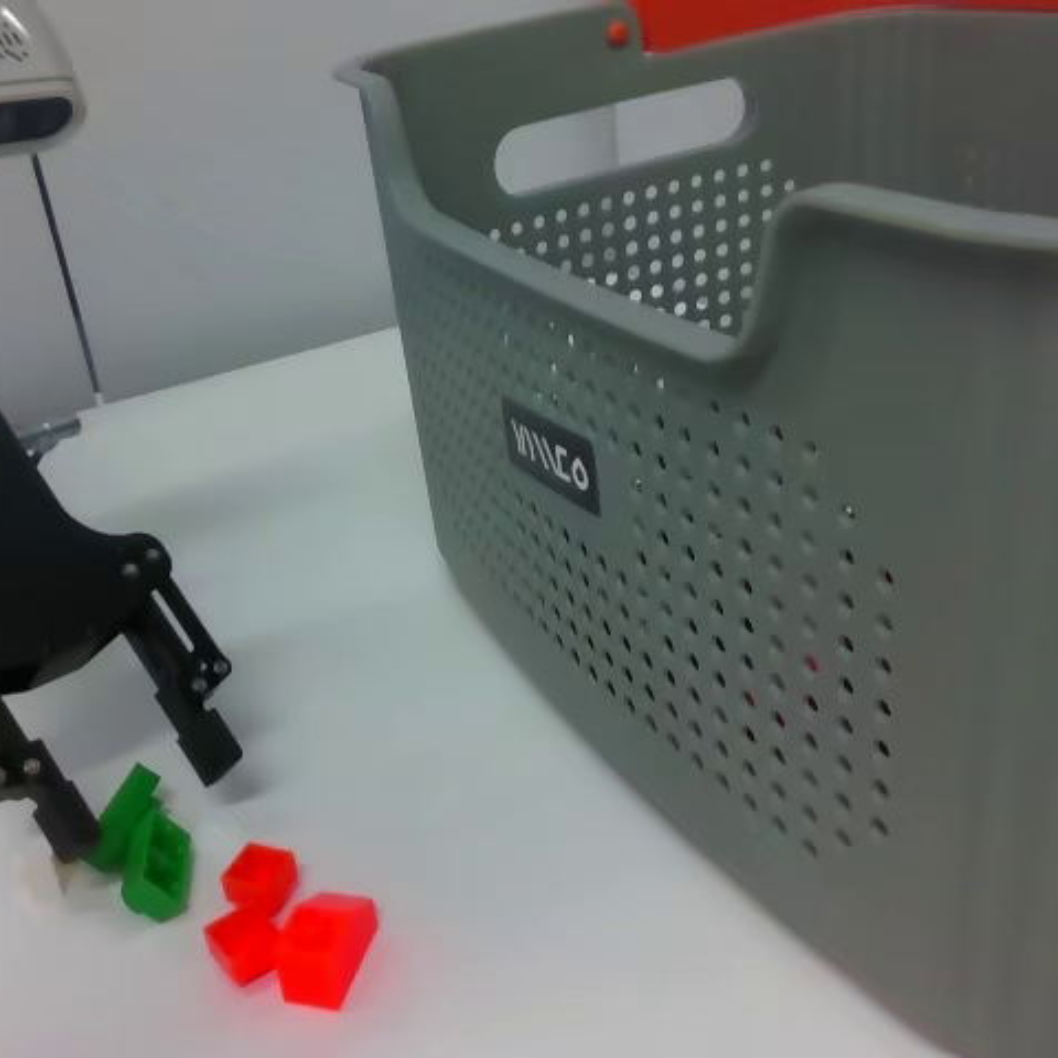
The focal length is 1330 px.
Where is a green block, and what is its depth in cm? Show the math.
Position in the image: (148, 838)
Edge pixels: (125, 861), (191, 871)
Apparent span = √((191 - 125)² + (871 - 861)²) = 67 px
Real span ≈ 2.0 cm
Depth = focal length × real span / apparent span = 1330 × 2.0 / 67 = 39.7 cm
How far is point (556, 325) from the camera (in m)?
0.337
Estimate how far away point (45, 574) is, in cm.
38.3
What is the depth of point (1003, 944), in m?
0.259
